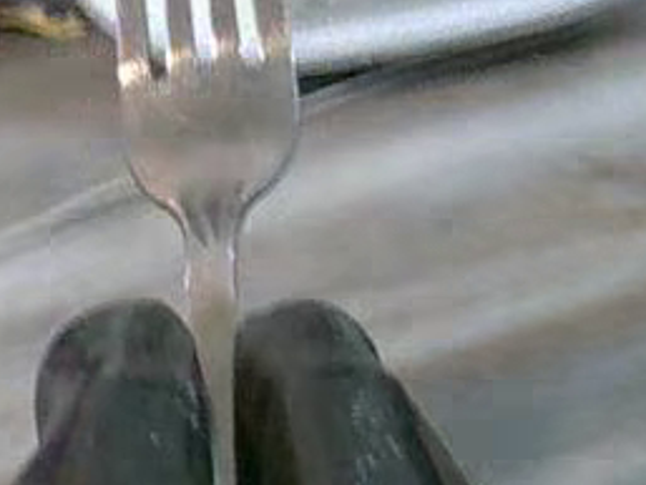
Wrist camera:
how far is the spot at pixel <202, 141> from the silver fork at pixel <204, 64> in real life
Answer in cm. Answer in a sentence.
I'd say 1.0 cm.
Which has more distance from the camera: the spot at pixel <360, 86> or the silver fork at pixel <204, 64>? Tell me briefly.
Looks like the spot at pixel <360, 86>.
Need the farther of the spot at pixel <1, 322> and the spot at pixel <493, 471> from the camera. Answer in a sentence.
It would be the spot at pixel <1, 322>.
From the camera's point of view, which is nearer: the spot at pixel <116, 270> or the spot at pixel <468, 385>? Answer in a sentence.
The spot at pixel <468, 385> sits closer.
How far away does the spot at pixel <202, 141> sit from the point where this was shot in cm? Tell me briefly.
Around 12.1 cm.
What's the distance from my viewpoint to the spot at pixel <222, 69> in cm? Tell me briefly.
Somewhere near 12.4 cm.
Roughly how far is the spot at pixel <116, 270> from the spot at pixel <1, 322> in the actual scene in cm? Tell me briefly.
Just about 4.1 cm.
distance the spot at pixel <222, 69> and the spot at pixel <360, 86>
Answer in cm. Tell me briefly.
About 32.6 cm apart.
